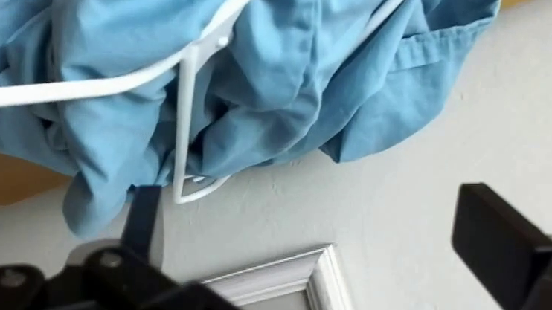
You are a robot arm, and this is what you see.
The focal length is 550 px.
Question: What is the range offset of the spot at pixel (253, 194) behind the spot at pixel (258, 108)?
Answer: 22.7 centimeters

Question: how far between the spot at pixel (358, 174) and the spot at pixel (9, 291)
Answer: 36.9 centimeters

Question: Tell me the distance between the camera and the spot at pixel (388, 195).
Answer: 44.0 centimeters

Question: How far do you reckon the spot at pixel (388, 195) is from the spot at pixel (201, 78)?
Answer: 24.2 centimeters

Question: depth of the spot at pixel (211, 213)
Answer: 47.5 centimeters

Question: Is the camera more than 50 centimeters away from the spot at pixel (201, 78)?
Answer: no

